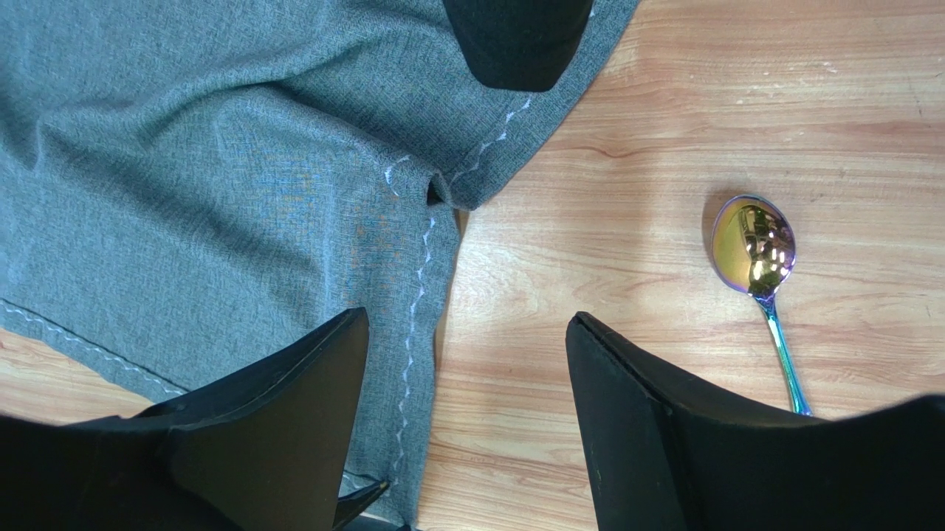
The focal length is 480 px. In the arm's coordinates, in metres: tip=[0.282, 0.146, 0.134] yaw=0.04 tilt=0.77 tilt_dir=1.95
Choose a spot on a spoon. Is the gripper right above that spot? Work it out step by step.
Spoon: at (753, 234)
Spot straight below the gripper: (535, 260)
Gap right in the image ≈ 0.100 m
Gap up in the image ≈ 0.019 m
Image right, in the arm's axes = (cos(yaw), sin(yaw)) = (cos(0.04), sin(0.04)) = (0.999, 0.040)
Image up, in the arm's axes = (-sin(yaw), cos(yaw)) = (-0.040, 0.999)
Move = gap right · image right + gap up · image up = 0.100 · (0.999, 0.040) + 0.019 · (-0.040, 0.999) = (0.099, 0.023) m
Goal = tip + move = (0.282, 0.146) + (0.099, 0.023) = (0.381, 0.169) m
Distance to move = √(0.099² + 0.023²) = 0.102 m
Lined up (within 0.02 m)? 0.102 ≥ 0.02, so no
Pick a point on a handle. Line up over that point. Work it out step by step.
Handle: at (765, 303)
Spot straight below the gripper: (535, 260)
Gap right in the image ≈ 0.112 m
Gap up in the image ≈ -0.016 m
Image right, in the arm's axes = (cos(yaw), sin(yaw)) = (cos(0.04), sin(0.04)) = (0.999, 0.040)
Image up, in the arm's axes = (-sin(yaw), cos(yaw)) = (-0.040, 0.999)
Move = gap right · image right + gap up · image up = 0.112 · (0.999, 0.040) + (-0.016) · (-0.040, 0.999) = (0.113, -0.012) m
Goal = tip + move = (0.282, 0.146) + (0.113, -0.012) = (0.395, 0.134) m
Distance to move = √(0.113² + (-0.012)²) = 0.114 m
Lined up already (within 0.02 m)? 0.114 ≥ 0.02, so no
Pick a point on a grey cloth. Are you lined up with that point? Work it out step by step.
Grey cloth: at (234, 131)
Spot straight below the gripper: (535, 260)
Gap right in the image ≈ -0.196 m
Gap up in the image ≈ 0.077 m
Image right, in the arm's axes = (cos(yaw), sin(yaw)) = (cos(0.04), sin(0.04)) = (0.999, 0.040)
Image up, in the arm's axes = (-sin(yaw), cos(yaw)) = (-0.040, 0.999)
Move = gap right · image right + gap up · image up = -0.196 · (0.999, 0.040) + 0.077 · (-0.040, 0.999) = (-0.199, 0.069) m
Goal = tip + move = (0.282, 0.146) + (-0.199, 0.069) = (0.083, 0.215) m
Distance to move = √((-0.199)² + 0.069²) = 0.211 m
Lined up (within 0.02 m)? 0.211 ≥ 0.02, so no
